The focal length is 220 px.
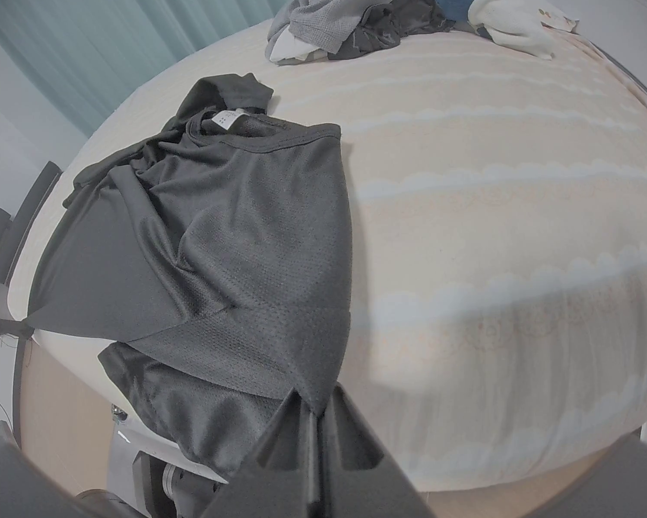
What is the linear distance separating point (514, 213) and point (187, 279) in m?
0.211

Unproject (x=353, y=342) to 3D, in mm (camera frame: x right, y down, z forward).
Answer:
(15, 40, 103)

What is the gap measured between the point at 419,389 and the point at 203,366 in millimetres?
115

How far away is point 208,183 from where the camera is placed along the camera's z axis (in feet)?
0.549

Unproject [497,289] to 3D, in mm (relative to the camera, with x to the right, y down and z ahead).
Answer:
(87, 14, 95)

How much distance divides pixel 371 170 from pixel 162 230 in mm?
167

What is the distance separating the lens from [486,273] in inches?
3.94

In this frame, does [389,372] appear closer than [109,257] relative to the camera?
Yes

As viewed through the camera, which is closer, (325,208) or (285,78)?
(325,208)

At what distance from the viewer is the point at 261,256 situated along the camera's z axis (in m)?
0.122

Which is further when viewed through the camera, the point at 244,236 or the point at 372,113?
the point at 372,113

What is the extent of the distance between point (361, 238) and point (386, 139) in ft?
0.297

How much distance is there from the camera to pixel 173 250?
0.147 m

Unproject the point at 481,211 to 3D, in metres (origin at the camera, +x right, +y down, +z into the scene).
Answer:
(0.093, -0.028, 0.115)

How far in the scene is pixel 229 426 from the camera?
9.5 cm

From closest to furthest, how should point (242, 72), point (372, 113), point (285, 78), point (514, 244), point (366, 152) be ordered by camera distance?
point (514, 244) < point (366, 152) < point (372, 113) < point (285, 78) < point (242, 72)

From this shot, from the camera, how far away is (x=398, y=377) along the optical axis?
0.091 meters

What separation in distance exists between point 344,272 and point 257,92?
23.8 cm

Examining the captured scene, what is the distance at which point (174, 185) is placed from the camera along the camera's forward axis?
0.177m

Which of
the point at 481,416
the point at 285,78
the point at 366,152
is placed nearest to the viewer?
the point at 481,416

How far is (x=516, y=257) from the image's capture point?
0.099 meters

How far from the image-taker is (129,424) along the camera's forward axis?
0.116 metres

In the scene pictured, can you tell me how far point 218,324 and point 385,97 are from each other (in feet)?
0.782
